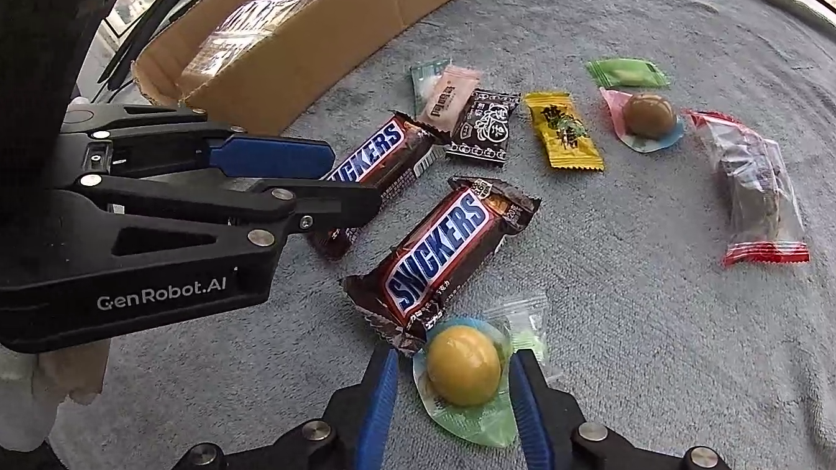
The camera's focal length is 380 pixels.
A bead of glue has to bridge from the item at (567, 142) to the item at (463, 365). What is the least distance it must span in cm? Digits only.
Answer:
8
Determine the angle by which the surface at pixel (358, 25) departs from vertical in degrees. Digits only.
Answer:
7
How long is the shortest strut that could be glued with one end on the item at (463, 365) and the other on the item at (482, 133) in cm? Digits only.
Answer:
8
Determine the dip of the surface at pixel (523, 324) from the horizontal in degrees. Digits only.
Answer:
5
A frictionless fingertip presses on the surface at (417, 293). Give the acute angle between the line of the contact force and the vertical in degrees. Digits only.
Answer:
29
